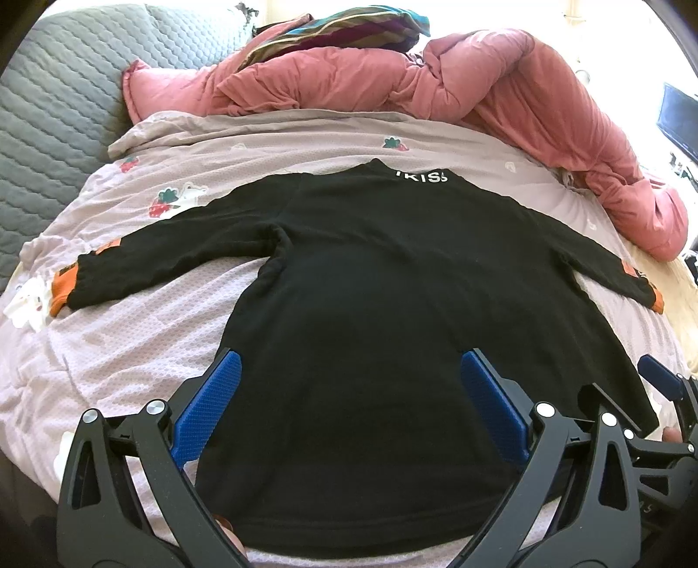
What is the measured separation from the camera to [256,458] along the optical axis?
0.13 metres

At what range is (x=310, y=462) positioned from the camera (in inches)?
5.27

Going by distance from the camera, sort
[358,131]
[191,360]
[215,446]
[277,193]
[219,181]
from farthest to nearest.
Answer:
[358,131], [219,181], [277,193], [191,360], [215,446]

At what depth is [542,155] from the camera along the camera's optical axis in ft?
1.74

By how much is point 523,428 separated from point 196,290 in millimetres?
256

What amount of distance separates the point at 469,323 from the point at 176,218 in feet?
1.21

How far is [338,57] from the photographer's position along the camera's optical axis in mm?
486

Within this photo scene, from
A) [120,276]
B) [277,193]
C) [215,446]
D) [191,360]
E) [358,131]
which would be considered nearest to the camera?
[215,446]

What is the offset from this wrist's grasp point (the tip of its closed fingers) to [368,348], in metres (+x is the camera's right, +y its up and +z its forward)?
(0.015, -0.016, 0.061)

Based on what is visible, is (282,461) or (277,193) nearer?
(282,461)

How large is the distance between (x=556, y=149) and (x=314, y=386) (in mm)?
782

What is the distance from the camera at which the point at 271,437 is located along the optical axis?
0.459ft

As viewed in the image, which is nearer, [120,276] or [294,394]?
[294,394]

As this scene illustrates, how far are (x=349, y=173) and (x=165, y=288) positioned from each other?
12.06 inches

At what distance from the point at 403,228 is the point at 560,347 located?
0.727ft

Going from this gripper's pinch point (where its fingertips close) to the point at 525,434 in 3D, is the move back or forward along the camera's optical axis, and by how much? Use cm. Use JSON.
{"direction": "back", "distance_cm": 7.3}

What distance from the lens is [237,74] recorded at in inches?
17.89

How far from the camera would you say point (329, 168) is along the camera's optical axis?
0.40 m

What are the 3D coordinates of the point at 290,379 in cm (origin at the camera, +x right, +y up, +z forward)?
(-3.9, -6.7, 16.8)

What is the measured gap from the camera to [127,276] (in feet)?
0.72

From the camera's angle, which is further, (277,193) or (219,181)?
(219,181)

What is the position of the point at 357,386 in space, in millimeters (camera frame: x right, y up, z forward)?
(6, -72, 171)

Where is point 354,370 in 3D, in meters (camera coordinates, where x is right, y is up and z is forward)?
(0.004, -0.063, 0.179)

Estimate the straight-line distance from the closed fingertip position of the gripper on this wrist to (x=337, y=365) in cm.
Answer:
5.6

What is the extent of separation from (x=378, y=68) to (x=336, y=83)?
10.9cm

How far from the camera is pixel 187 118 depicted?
1.564 feet

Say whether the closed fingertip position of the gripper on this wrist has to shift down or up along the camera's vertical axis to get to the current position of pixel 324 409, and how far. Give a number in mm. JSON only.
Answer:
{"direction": "down", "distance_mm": 49}
